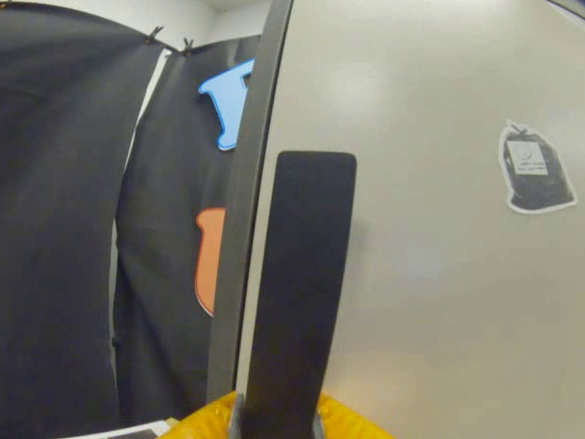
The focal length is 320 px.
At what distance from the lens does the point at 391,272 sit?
0.13 meters

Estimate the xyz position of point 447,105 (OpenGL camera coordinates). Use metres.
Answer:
(0.077, 0.069, -0.134)

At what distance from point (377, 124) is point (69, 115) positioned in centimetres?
93.3

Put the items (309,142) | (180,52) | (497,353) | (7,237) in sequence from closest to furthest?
1. (497,353)
2. (309,142)
3. (7,237)
4. (180,52)

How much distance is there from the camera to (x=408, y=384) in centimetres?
11.3

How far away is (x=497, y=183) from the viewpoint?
0.12 m

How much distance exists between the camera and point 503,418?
0.303ft

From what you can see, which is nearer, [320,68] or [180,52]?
[320,68]

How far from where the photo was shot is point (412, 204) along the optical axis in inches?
5.12

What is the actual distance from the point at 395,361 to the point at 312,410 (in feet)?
0.15

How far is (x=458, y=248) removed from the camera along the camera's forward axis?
0.12m

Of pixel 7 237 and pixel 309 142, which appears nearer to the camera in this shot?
pixel 309 142

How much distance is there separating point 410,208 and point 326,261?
0.06m

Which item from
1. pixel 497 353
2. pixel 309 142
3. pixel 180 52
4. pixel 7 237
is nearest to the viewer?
pixel 497 353

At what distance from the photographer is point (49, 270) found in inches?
23.05

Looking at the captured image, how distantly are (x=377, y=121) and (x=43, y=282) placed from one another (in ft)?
2.67

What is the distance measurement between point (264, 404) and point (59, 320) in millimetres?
743

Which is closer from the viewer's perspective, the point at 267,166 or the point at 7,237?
the point at 267,166

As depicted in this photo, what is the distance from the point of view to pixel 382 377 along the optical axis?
0.12 m

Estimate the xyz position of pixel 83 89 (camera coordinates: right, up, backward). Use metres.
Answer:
(-0.615, 0.500, -0.716)

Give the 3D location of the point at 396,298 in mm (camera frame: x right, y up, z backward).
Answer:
(45, -37, -124)

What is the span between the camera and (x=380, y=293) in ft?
0.41

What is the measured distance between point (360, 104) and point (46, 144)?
0.91 metres
